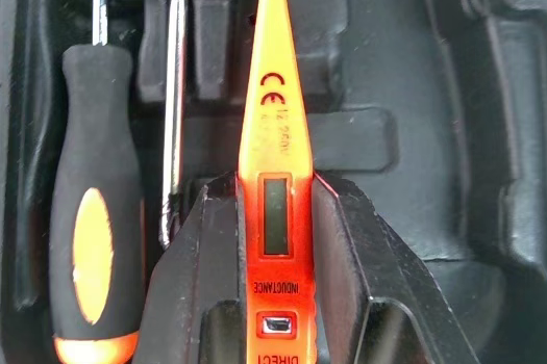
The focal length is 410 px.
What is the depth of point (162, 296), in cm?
6.2
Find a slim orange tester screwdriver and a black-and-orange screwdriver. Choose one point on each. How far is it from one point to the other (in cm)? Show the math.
Slim orange tester screwdriver: pixel (265, 110), depth ≈ 9.4 cm
Black-and-orange screwdriver: pixel (96, 255), depth ≈ 9.7 cm
Difference across the image ≈ 5.2 cm
Depth difference = 9.7 − 9.4 = 0.3 cm
Straight-line distance = √(difference across the image² + depth difference²) = √(5.2² + 0.3²) = 5.2 cm
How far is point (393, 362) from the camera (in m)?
0.06
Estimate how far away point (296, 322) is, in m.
0.09
